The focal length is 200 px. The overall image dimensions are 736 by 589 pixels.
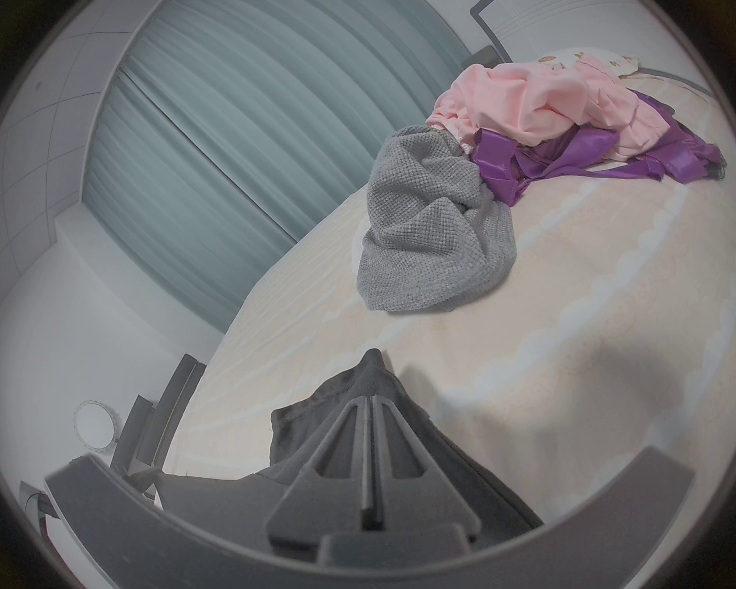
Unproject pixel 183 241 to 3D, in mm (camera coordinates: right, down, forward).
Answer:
(-1692, -485, 1411)

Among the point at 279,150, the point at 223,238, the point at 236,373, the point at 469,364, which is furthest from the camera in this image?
the point at 223,238

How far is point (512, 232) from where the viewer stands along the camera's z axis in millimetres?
148

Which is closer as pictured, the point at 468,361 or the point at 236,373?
the point at 468,361

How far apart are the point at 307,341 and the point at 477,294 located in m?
0.21

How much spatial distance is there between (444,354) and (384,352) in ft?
0.17

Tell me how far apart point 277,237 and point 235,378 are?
1.28 m

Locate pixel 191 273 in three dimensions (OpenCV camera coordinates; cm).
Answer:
(-179.5, -21.1, 163.4)

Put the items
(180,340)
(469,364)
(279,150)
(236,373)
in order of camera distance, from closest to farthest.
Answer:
(469,364) < (236,373) < (279,150) < (180,340)

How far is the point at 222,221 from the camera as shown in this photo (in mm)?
1325

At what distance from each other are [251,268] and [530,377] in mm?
1880

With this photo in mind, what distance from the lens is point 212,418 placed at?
1.026 feet

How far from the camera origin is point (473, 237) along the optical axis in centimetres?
11.9

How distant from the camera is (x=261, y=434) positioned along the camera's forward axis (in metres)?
0.19

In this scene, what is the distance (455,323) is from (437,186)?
0.10 metres

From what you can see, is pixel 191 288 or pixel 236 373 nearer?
pixel 236 373

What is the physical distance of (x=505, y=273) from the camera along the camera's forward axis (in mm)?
128

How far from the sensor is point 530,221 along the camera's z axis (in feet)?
0.47

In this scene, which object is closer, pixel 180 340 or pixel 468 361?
pixel 468 361

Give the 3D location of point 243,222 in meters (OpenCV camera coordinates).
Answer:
(-0.943, -0.548, 1.334)

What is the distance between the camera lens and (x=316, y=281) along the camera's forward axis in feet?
1.24

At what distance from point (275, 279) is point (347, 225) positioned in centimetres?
41.3

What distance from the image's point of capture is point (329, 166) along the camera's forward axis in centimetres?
112.0
